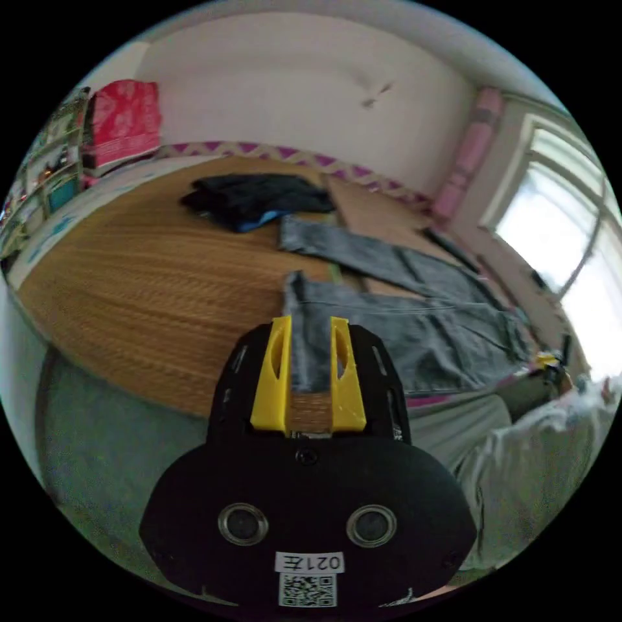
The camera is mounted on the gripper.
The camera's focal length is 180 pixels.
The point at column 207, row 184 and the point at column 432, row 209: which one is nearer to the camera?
point at column 207, row 184
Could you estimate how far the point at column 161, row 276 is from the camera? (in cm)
24.6
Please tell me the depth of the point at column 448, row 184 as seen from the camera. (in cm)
145.4
